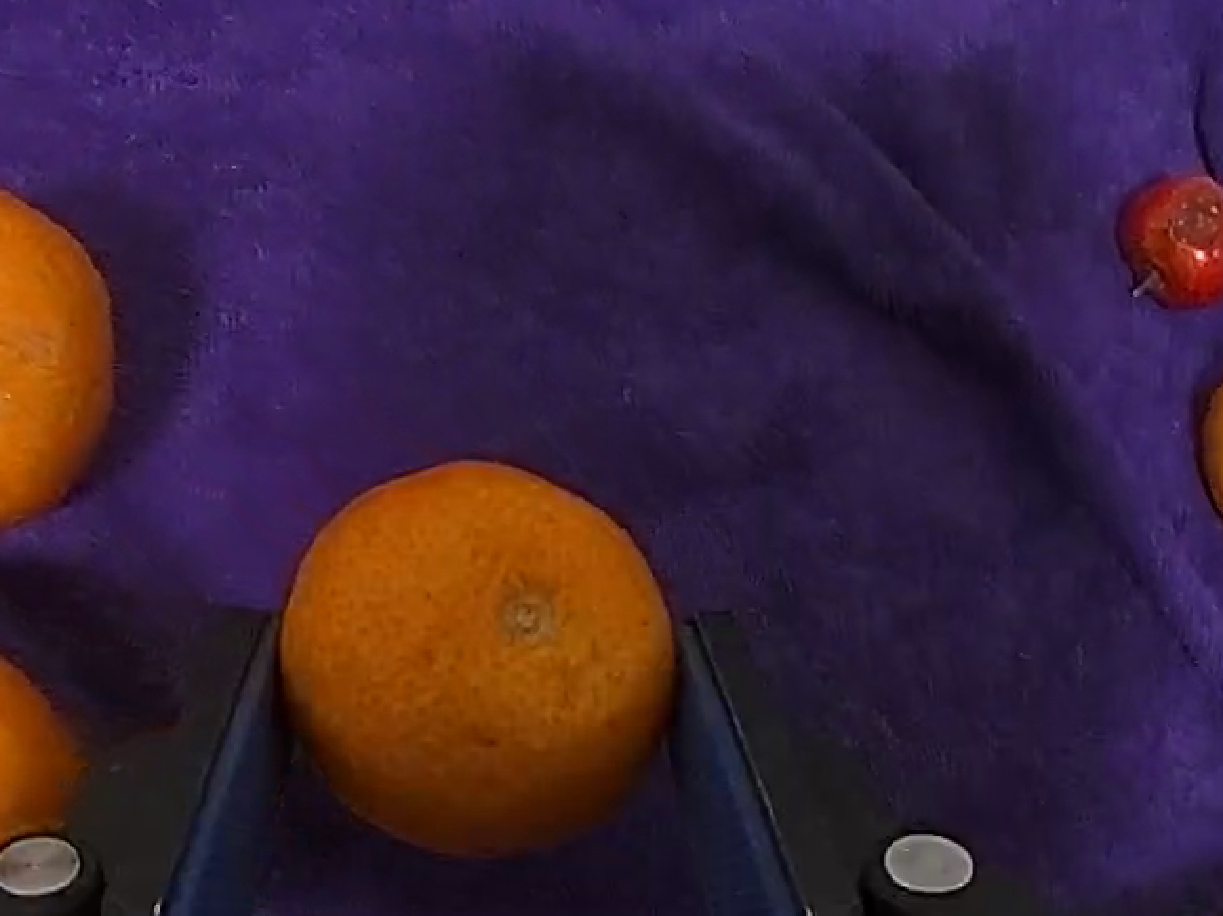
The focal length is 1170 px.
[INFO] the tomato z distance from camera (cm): 17.9
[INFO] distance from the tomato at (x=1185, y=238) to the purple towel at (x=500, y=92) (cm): 12.3
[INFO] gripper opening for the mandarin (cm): 3.7
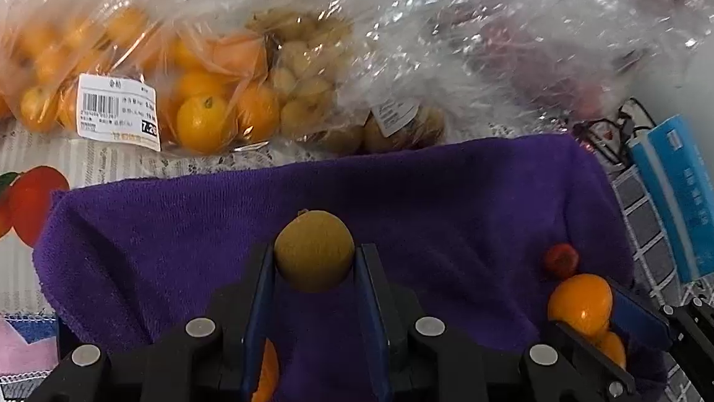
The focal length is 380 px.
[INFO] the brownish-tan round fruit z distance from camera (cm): 11.0
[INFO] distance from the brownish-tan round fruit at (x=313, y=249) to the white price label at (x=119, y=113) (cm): 13.7
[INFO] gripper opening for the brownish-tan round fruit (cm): 2.4
